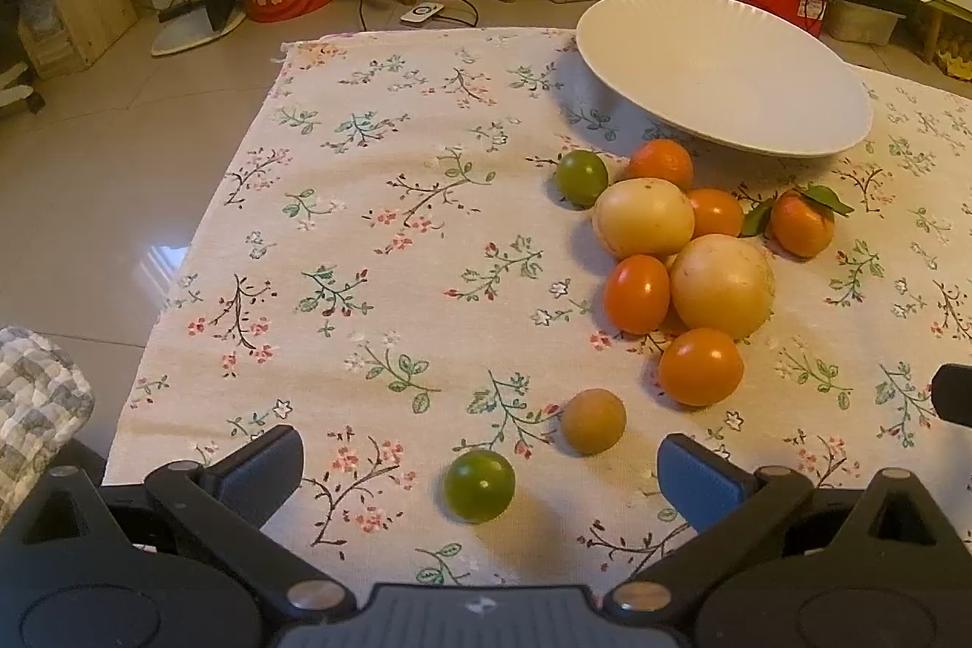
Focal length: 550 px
Q: If the fingers spread to 2 in, is the green fruit located at (x=478, y=481) narrow enough for them?
A) No B) Yes
A: B) Yes
Q: To get to the wide white plate located at (x=721, y=69), must the green fruit located at (x=478, y=481) move right or left in the picture?
A) left B) right
A: B) right
Q: Image-space vertical direction of the wide white plate located at (x=721, y=69) relative to the green fruit located at (x=478, y=481): up or down?
A) down B) up
A: B) up
Q: In this wrist-camera image, is the green fruit located at (x=478, y=481) farther from the camera than the wide white plate located at (x=721, y=69) or closer to it?
A) closer B) farther
A: A) closer
